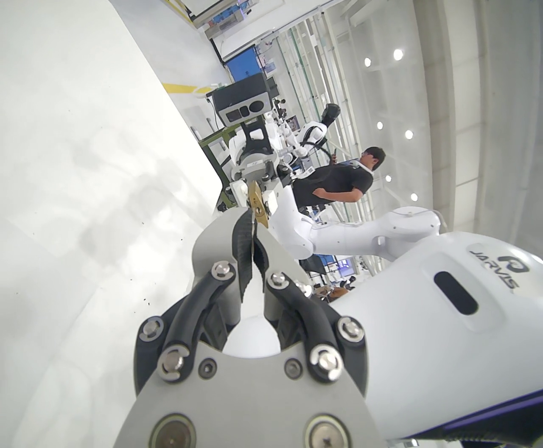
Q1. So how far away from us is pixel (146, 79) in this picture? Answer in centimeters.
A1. 50.8

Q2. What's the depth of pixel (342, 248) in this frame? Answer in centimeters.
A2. 53.6

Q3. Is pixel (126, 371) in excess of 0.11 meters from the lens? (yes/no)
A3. Yes

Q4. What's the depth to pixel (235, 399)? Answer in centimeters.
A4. 5.1

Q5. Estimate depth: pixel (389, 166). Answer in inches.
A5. 194.1

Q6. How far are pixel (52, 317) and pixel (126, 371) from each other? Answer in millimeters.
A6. 106

